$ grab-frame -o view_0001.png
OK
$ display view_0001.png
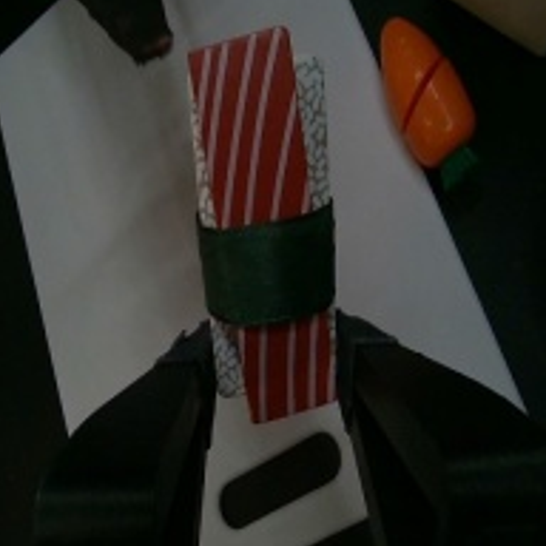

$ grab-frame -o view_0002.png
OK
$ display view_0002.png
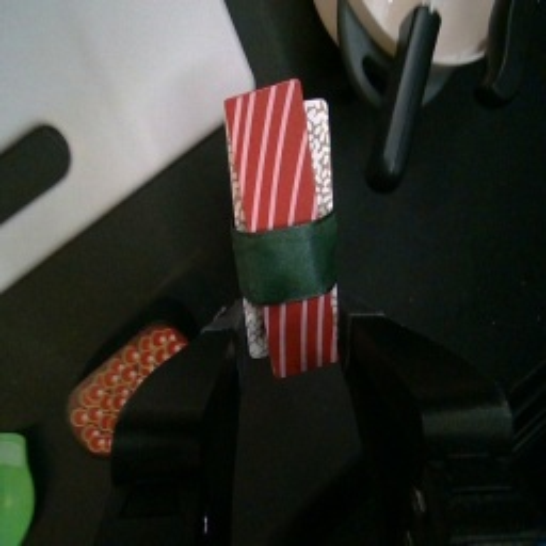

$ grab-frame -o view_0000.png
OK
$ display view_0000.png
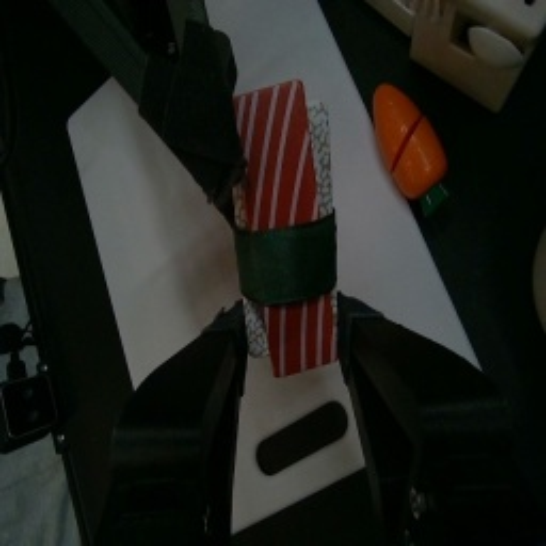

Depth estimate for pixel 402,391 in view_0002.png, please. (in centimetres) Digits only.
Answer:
8.0
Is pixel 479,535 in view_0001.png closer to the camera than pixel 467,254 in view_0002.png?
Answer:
Yes
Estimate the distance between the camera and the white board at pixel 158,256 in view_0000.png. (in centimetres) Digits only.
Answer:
34.4
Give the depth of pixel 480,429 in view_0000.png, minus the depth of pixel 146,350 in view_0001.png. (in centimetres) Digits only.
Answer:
-25.3
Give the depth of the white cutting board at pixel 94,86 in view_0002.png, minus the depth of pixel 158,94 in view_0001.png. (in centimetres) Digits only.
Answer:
-16.9
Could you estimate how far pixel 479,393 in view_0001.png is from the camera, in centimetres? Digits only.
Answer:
9.1
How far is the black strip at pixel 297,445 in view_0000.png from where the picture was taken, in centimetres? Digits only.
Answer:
28.8
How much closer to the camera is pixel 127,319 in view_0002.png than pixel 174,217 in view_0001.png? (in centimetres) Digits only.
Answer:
12.8
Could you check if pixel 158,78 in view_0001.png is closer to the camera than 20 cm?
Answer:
No
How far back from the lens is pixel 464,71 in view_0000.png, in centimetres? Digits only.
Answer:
24.9
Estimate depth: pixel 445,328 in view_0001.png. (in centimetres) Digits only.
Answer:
27.0
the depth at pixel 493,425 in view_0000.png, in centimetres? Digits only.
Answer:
7.1
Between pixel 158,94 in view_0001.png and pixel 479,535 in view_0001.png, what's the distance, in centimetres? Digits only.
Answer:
33.3
